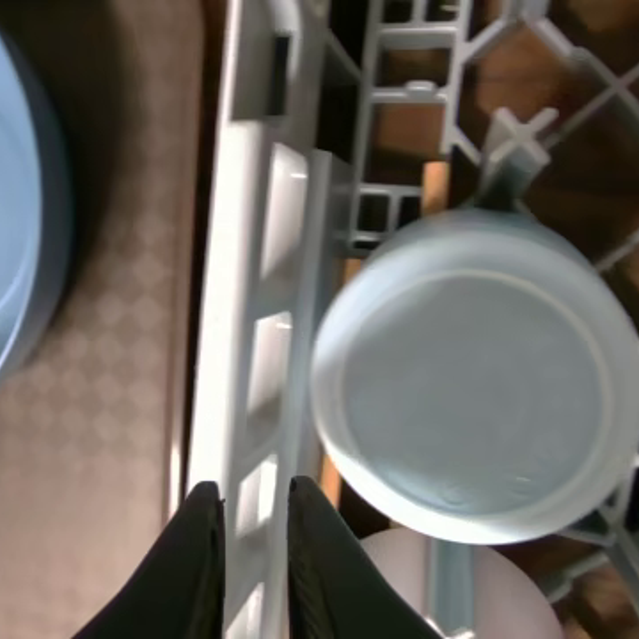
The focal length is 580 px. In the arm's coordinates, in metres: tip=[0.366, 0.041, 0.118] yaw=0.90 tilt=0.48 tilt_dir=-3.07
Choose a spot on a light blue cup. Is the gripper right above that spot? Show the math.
Light blue cup: pixel (480, 391)
Where the gripper would land: (358, 386)
Offset right in the picture: about 0.037 m
Offset up in the picture: about 0.022 m
Picture right, in the arm's axes = (cos(yaw), sin(yaw)) = (cos(0.90), sin(0.90)) = (0.622, 0.783)
Picture up, in the arm's axes = (-sin(yaw), cos(yaw)) = (-0.783, 0.622)
Move = offset right * picture right + offset up * picture up = 0.037 * (0.622, 0.783) + 0.022 * (-0.783, 0.622) = (0.006, 0.043) m
Target = tip + move = (0.366, 0.041) + (0.006, 0.043) = (0.372, 0.084) m
Length of the move = sqrt(0.006^2 + 0.043^2) = 0.043 m
Lined up (within 0.02 m)? 0.043 >= 0.02, so no
